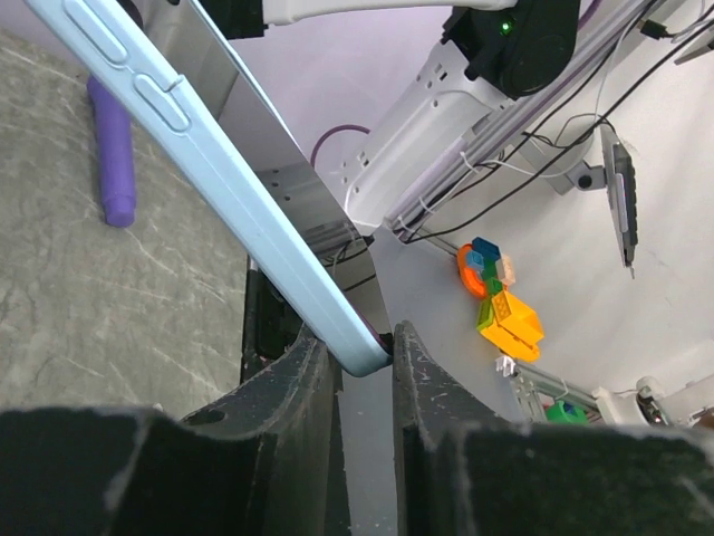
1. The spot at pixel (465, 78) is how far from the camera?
379 millimeters
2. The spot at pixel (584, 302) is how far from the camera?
1541 millimeters
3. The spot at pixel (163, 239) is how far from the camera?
533 millimeters
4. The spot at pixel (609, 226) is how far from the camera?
1270 millimeters
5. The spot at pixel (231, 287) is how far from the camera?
552 millimeters
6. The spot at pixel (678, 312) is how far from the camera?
1707 millimeters
